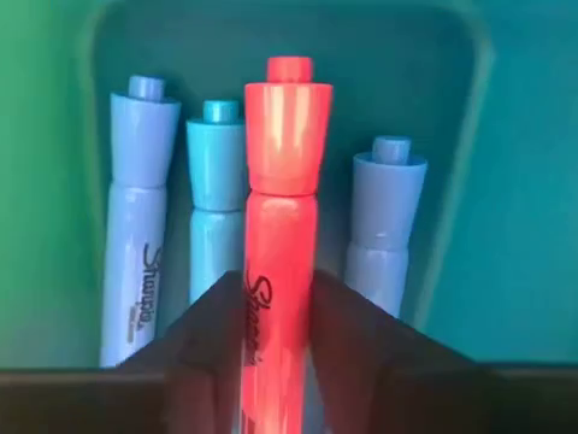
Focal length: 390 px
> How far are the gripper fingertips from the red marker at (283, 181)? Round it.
I estimate 4cm.
